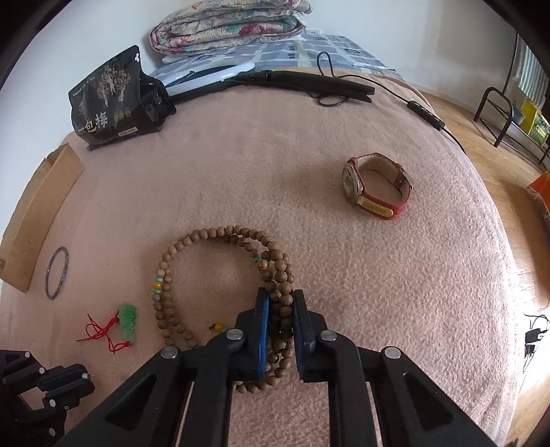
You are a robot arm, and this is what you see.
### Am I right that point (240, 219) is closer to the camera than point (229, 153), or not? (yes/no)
Yes

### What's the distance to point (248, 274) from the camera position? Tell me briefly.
It's 13.7 centimetres away.

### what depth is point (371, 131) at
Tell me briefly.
I'd say 20.7 centimetres.

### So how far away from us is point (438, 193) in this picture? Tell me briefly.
About 15.8 centimetres.

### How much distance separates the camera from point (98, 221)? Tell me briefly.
It's 17.8 centimetres away.

